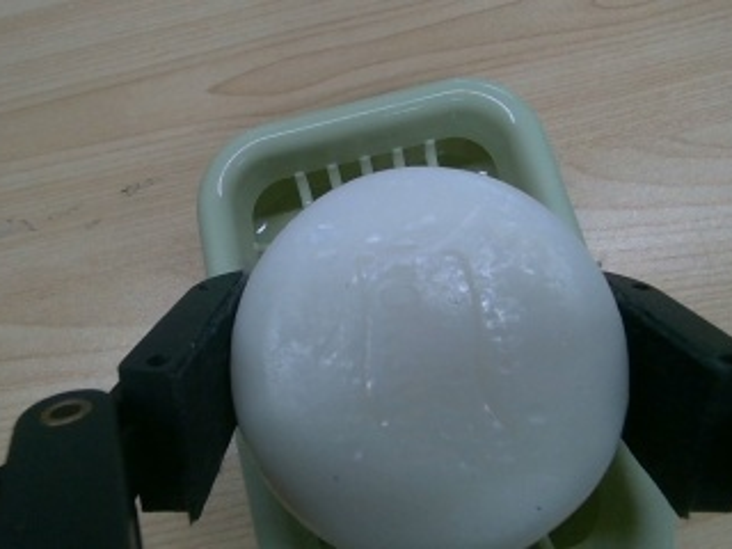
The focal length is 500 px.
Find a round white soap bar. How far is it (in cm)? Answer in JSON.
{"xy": [428, 344], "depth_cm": 7.1}
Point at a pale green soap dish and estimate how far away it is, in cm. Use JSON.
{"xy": [454, 122], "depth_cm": 12.5}
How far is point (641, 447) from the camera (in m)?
0.080
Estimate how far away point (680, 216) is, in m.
0.144
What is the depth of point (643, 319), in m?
0.078
